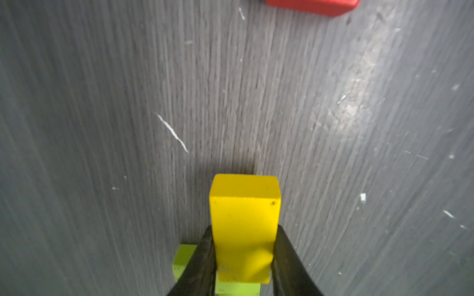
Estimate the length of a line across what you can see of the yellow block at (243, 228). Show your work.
Physical size ≈ 2.8 cm
Endpoints: (212, 227), (276, 230)
Apparent size = √((276 − 212)² + (230 − 227)²) = 64 px
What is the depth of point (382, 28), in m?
0.066
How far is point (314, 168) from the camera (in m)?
0.093
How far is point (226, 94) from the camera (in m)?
0.078
